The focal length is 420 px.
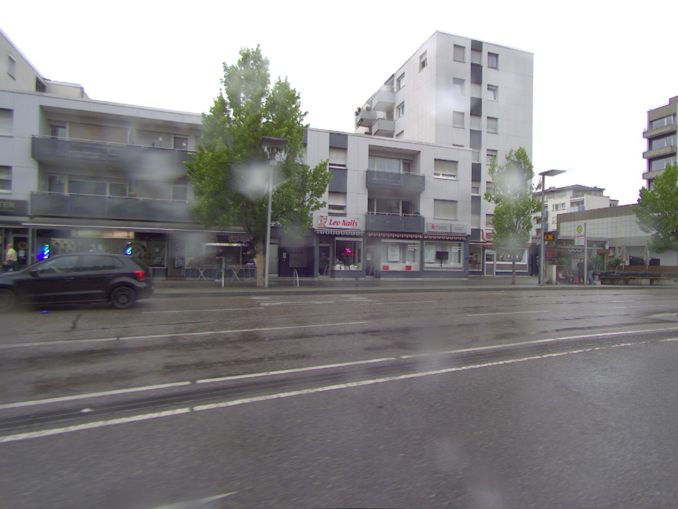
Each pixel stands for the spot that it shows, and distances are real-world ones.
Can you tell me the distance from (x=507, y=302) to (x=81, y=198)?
2147 cm

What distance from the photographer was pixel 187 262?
24343 millimetres

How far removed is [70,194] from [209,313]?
17.4m

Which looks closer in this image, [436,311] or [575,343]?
[575,343]

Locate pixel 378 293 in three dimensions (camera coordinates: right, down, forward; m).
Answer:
(1.37, 1.28, 14.17)

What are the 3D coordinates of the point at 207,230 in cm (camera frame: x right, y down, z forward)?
(-756, -131, 2457)

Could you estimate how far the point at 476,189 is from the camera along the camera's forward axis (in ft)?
118

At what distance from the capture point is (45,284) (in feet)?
34.5

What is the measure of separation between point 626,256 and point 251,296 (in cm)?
4406

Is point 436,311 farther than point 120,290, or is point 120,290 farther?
point 120,290

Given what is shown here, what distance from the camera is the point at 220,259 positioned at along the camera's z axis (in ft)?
77.9

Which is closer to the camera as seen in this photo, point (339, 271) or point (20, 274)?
point (20, 274)

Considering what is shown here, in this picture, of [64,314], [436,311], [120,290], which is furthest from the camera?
[120,290]

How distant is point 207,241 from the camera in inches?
1165

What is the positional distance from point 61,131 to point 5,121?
4001 mm

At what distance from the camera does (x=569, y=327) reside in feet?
26.8

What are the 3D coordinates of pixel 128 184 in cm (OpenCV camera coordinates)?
(-1128, -362, 2319)

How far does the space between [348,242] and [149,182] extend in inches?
513

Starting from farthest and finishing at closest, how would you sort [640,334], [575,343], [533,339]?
[640,334] → [533,339] → [575,343]

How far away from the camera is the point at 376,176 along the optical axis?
27366mm

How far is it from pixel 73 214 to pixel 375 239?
57.0ft

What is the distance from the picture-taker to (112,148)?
22935 millimetres

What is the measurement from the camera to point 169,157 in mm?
23708
